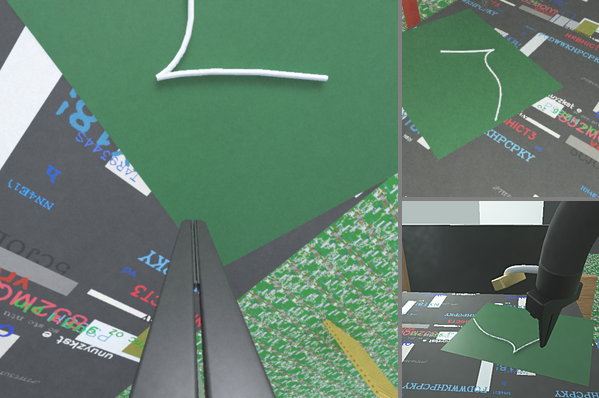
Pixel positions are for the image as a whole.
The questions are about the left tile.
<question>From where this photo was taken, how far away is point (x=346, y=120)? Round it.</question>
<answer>approx. 20 centimeters</answer>
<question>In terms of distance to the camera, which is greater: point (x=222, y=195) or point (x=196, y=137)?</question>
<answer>point (x=222, y=195)</answer>
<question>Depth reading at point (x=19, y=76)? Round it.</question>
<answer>approx. 14 centimeters</answer>
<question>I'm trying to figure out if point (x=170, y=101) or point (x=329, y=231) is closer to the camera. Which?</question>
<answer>point (x=170, y=101)</answer>
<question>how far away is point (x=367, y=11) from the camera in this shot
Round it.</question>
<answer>approx. 16 centimeters</answer>
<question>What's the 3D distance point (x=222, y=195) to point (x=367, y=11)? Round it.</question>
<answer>approx. 15 centimeters</answer>
